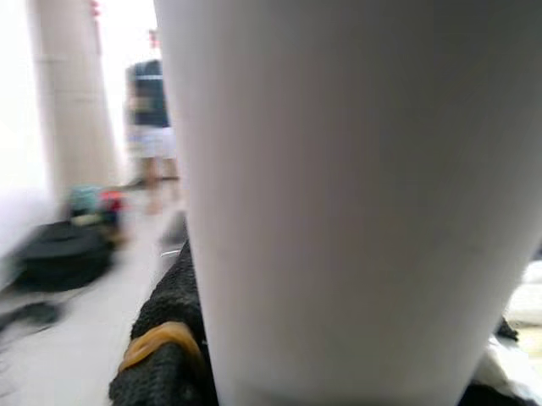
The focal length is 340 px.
Distance of the spot at (x=382, y=28) from the lens, in cm? Reply in plain English.
Roughly 3.5 cm from the viewpoint.
I want to know how far the spot at (x=411, y=337) is from the spot at (x=382, y=28). [cm] Reply in plain English.
Somewhere around 4.5 cm.
Using depth, how far is the spot at (x=460, y=88) from the spot at (x=243, y=350), in cm? Reply in plain English.
About 5.1 cm, straight-line.
